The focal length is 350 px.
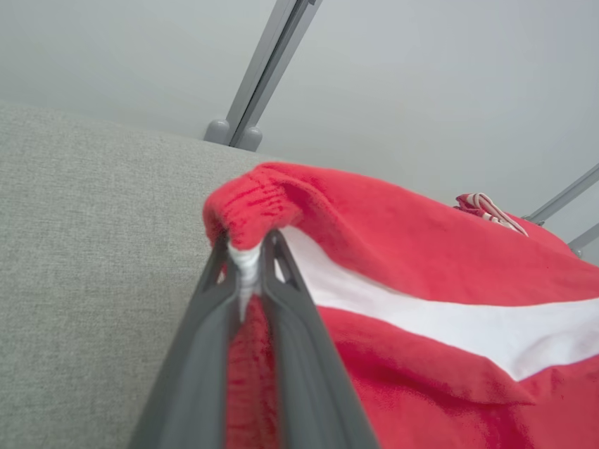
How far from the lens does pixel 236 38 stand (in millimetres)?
517

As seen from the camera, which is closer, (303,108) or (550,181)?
(303,108)

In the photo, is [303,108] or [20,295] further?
[303,108]

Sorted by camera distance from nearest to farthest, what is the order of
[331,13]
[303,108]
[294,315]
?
[294,315] → [331,13] → [303,108]

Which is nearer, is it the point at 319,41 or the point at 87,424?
the point at 87,424

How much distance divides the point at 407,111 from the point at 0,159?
2.316 feet

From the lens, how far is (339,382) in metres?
0.06

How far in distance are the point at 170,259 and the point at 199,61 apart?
16.83 inches

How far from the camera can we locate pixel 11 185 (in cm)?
19.3

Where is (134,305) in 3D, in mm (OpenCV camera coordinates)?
(-90, 44, 180)

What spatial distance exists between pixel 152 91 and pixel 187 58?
0.08 m

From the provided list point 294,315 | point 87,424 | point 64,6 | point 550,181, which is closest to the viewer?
point 294,315

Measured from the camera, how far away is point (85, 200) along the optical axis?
0.695 ft

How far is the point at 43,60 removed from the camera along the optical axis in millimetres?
449

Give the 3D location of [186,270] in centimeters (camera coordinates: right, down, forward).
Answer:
(-7.1, 2.9, 21.2)

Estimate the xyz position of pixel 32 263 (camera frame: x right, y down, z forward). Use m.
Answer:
(-0.141, 0.021, 0.167)

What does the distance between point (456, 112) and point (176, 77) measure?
590 mm

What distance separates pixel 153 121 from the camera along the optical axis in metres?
0.57

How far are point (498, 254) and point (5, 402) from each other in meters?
0.24

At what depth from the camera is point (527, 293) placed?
0.20 m

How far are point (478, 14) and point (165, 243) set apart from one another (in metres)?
0.68

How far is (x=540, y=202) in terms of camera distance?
1163 mm

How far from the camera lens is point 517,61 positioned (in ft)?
2.36
